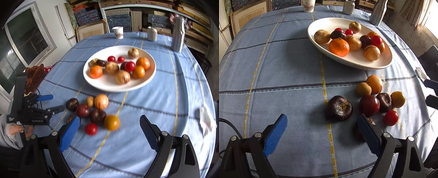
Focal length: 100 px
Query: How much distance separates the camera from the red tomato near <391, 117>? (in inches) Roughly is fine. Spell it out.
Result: six inches
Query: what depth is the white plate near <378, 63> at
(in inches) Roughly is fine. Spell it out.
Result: nine inches
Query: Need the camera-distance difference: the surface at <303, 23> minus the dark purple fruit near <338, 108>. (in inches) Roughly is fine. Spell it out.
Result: six inches
